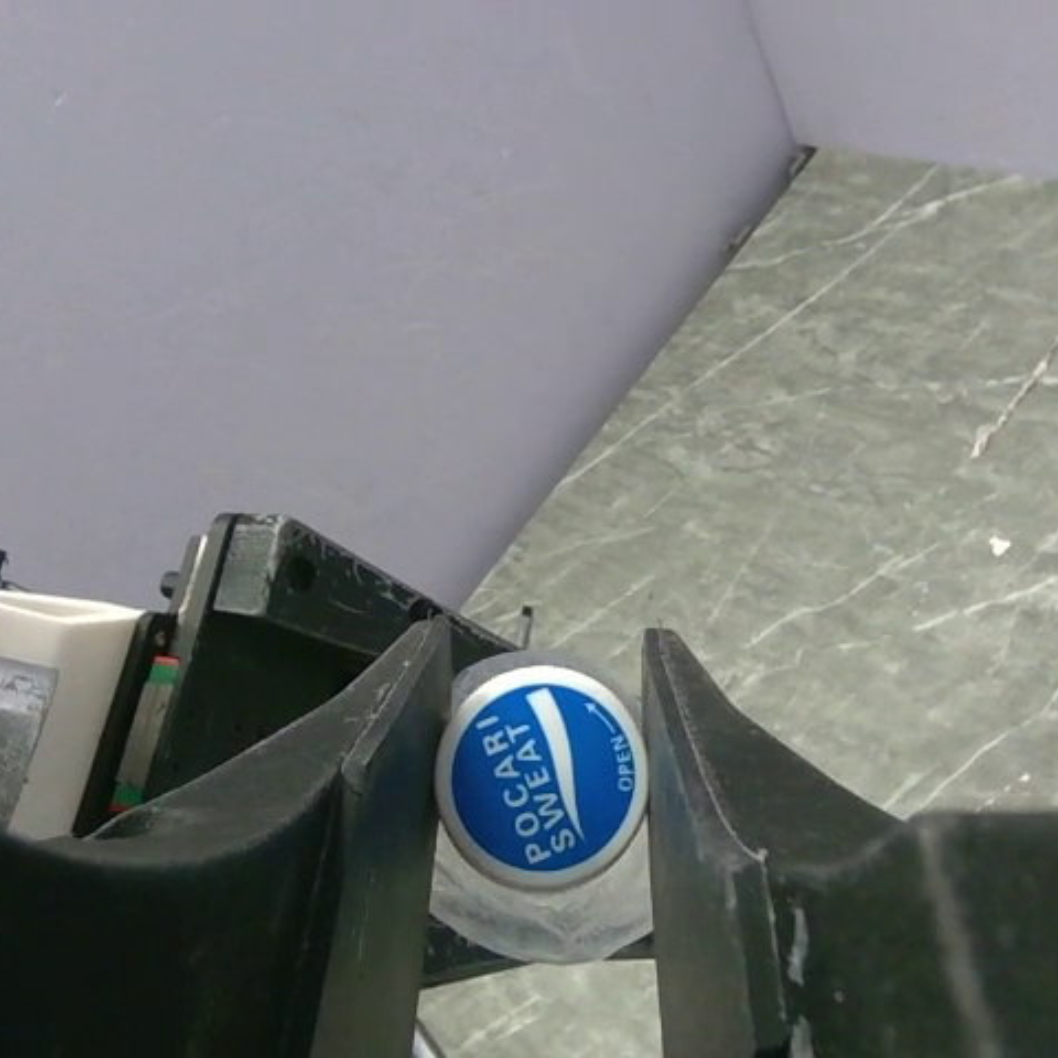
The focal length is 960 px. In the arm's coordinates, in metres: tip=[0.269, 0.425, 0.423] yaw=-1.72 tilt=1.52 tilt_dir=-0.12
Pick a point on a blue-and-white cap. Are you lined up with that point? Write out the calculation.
Blue-and-white cap: pixel (543, 743)
Spot straight below the gripper: (1034, 1029)
Error right in the picture ≈ 0.008 m, ignoring height (the point only appears left of the landing spot because of the viewpoint)
Error up in the picture ≈ -0.023 m, ignoring height (the point only appears above the landing spot because of the viewpoint)
Picture right, in the arm's axes = (cos(yaw), sin(yaw)) = (cos(-1.72), sin(-1.72)) = (-0.149, -0.989)
Picture up, in the arm's axes = (-sin(yaw), cos(yaw)) = (0.989, -0.149)
Move = error right × picture right + error up × picture up = 0.008 × (-0.149, -0.989) + (-0.023) × (0.989, -0.149) = (-0.024, -0.004) m
New position = tip + move = (0.269, 0.425) + (-0.024, -0.004) = (0.245, 0.421) m
Distance to move = √((-0.024)² + (-0.004)²) = 0.024 m
Lined up (within 0.02 m)? 0.024 ≥ 0.02, so no
